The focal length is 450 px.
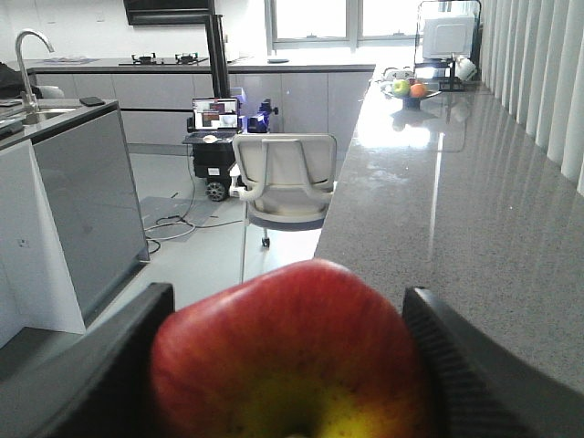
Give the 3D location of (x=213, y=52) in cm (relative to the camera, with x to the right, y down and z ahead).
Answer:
(-54.8, -108.8, 326.1)

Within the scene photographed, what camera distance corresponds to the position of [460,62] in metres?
2.454

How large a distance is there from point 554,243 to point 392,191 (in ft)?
1.436

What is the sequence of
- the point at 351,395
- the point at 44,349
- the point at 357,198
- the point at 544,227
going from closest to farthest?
1. the point at 351,395
2. the point at 544,227
3. the point at 357,198
4. the point at 44,349

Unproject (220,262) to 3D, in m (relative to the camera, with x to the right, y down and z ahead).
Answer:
(-0.401, 0.339, 2.591)

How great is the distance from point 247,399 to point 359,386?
0.88 inches

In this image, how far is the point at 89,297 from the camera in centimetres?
212.7

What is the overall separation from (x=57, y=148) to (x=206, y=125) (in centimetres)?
159.1

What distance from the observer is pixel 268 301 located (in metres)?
0.092

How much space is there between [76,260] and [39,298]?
0.247 m

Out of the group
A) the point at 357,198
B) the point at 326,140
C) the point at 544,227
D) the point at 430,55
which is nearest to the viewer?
the point at 544,227

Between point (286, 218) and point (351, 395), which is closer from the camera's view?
point (351, 395)

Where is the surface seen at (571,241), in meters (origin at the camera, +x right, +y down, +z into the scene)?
(0.623, 0.084, 1.005)

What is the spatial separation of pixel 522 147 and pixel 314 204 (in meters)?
0.860

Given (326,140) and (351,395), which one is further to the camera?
(326,140)

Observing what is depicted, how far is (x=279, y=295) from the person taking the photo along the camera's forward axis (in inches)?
3.65

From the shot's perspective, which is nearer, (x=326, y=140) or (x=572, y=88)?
(x=572, y=88)

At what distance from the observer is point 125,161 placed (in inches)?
91.96

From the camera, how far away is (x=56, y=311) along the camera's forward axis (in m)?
2.055

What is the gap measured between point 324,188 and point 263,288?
189.4cm

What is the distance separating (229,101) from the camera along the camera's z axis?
10.737ft

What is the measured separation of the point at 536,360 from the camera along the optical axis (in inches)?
27.20

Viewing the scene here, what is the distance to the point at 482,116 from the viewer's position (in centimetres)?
200.1
